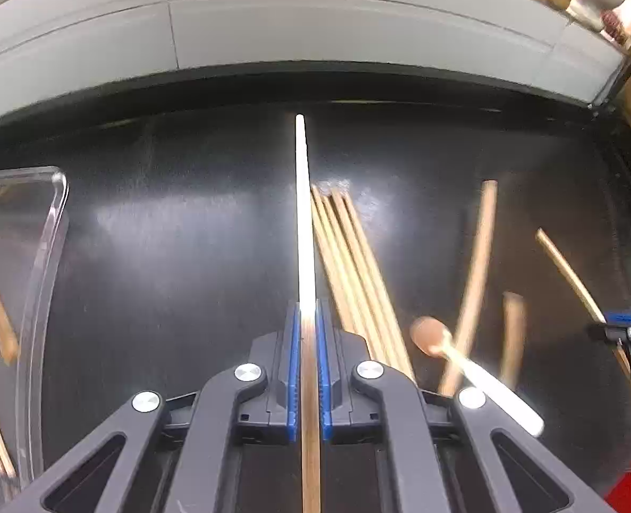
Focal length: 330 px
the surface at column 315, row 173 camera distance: 27.3 cm
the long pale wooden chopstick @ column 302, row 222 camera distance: 15.6 cm
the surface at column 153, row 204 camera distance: 23.9 cm
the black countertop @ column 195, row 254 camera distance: 22.9 cm
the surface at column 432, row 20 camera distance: 24.8 cm
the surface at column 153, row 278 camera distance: 21.7 cm
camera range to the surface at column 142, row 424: 5.8 cm
